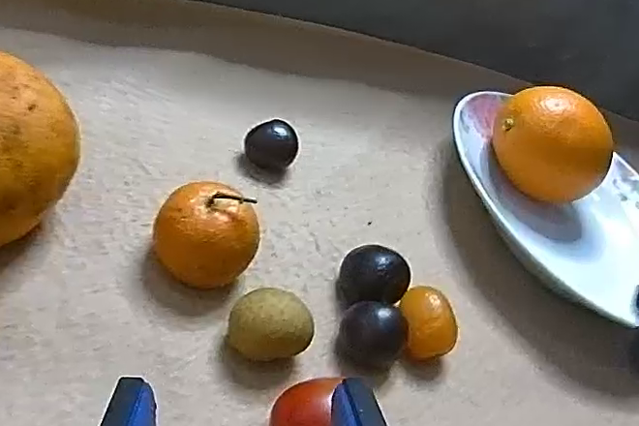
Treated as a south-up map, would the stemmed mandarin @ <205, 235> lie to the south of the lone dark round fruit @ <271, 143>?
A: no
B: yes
A

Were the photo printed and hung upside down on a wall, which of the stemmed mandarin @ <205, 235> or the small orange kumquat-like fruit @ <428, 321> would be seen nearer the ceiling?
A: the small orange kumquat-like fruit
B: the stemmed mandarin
A

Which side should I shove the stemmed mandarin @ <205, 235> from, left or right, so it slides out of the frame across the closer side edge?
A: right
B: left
A

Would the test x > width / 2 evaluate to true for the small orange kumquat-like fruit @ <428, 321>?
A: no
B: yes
B

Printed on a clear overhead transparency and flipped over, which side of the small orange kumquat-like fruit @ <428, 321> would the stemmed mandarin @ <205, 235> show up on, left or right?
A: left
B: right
B

